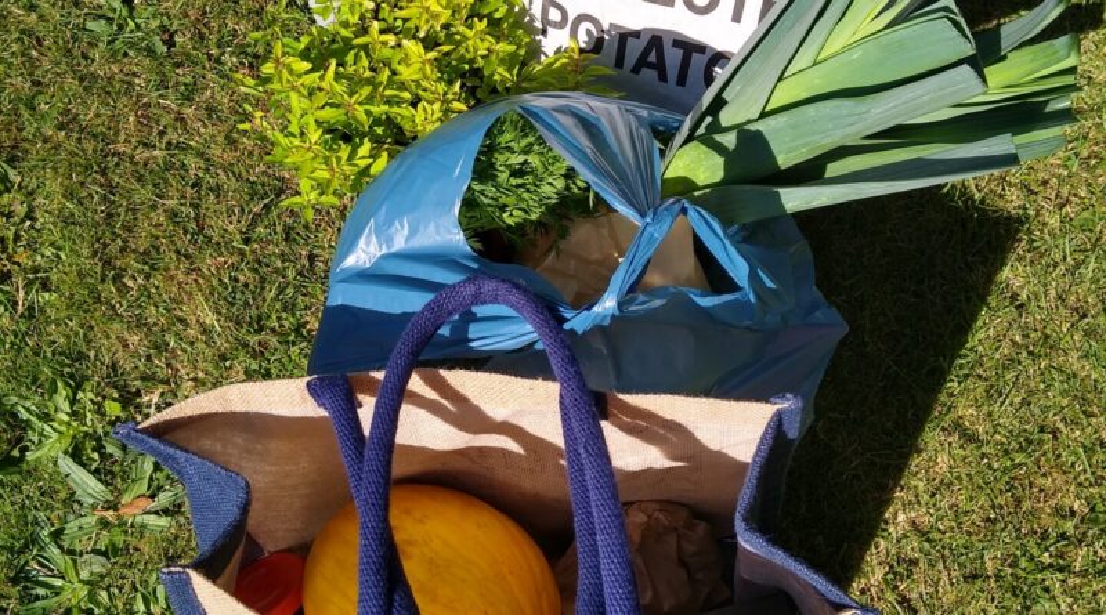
### I'm wondering whether the leafy herb near x=520, y=188 is less wide than 0.067 m. Answer yes or no.
no

### distance camera the blue plastic bag near x=607, y=329
Answer in a sentence.
Along the camera's viewing axis, the blue plastic bag near x=607, y=329 is 1.25 m out.

### How far are the green leaf near x=855, y=184 and the crumpled paper bag near x=606, y=254 from each other? Answer in a sentence.
The actual distance between the green leaf near x=855, y=184 and the crumpled paper bag near x=606, y=254 is close to 0.23 m.

### How far from the camera would you say the green leaf near x=855, y=184 is? Answer in a sentence.
Relative to the camera, the green leaf near x=855, y=184 sits at a depth of 1.18 m.

### How far does the crumpled paper bag near x=606, y=254 lie from the point of view of this shot? Answer in a sentence.
Measured from the camera, the crumpled paper bag near x=606, y=254 is 1.32 m away.

### Give the depth of the leafy herb near x=520, y=188 relative to the camera. Answer in a sentence.
In this image, the depth of the leafy herb near x=520, y=188 is roughly 1.27 m.

